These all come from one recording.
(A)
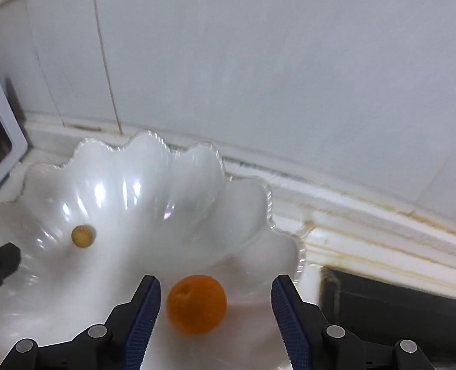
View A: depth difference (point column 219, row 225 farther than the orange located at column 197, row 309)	2.7 inches.
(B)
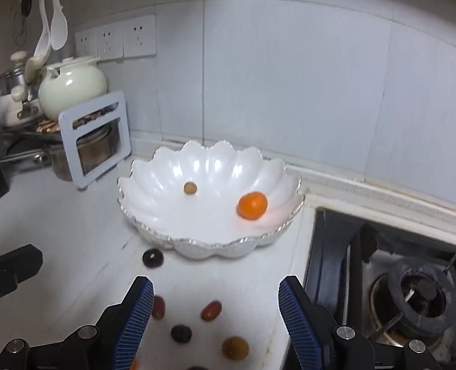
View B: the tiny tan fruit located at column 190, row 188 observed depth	18.0 inches.
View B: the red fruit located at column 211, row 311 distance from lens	10.4 inches.
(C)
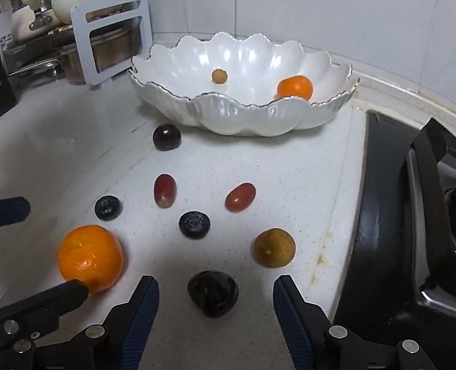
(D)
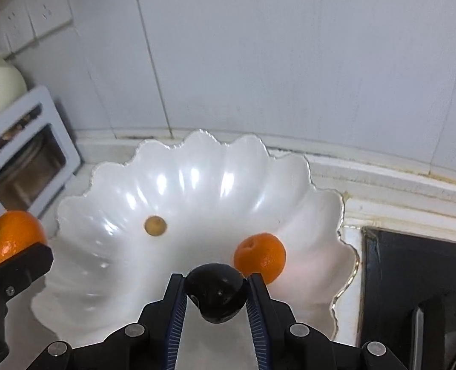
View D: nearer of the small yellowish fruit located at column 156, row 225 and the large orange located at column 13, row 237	The large orange.
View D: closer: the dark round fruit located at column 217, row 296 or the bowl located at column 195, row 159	The dark round fruit.
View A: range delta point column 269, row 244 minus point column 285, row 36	1.4 inches.
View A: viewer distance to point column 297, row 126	8.6 inches.
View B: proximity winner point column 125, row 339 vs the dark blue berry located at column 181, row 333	Point column 125, row 339.
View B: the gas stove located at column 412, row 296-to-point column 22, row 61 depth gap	8.5 inches.
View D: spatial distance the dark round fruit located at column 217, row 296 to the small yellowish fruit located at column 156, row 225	7.1 inches.
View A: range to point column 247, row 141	9.8 inches.
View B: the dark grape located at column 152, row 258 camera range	12.6 inches.
